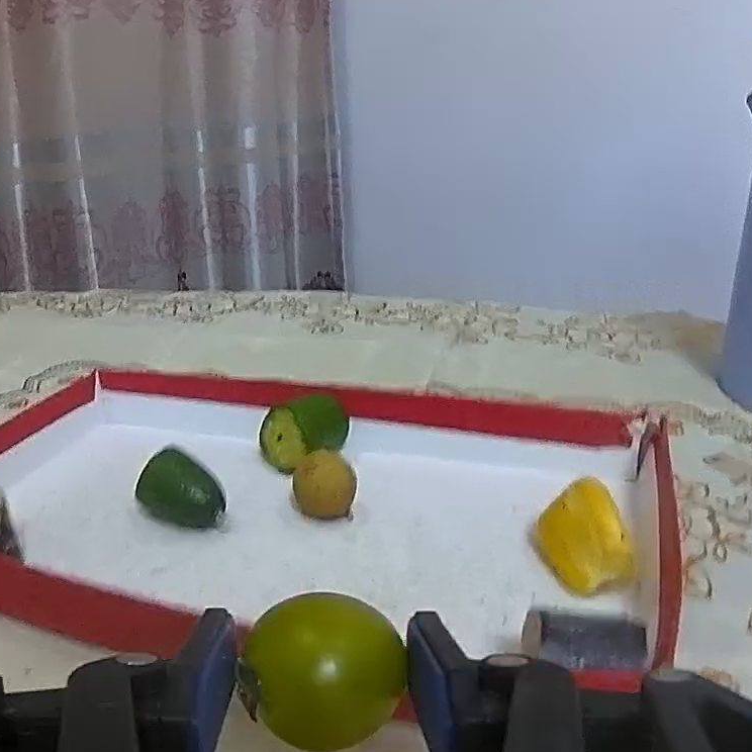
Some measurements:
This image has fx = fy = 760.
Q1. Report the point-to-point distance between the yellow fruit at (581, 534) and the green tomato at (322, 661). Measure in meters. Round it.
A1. 0.18

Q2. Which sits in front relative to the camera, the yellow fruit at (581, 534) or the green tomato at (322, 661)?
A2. green tomato

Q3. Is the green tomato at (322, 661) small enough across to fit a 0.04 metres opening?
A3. Yes

